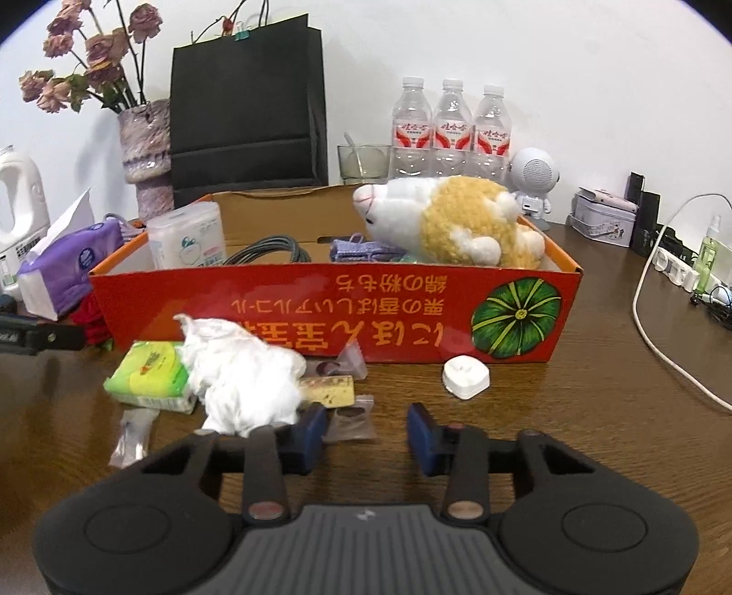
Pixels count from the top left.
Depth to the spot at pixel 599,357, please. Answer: Approximately 22.0 centimetres
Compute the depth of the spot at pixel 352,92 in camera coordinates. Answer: Approximately 47.2 centimetres
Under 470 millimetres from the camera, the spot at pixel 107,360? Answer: Yes
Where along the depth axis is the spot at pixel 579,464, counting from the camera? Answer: Approximately 6.8 centimetres
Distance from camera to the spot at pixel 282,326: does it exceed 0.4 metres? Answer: No
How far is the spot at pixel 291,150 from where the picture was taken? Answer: Approximately 43.7 centimetres
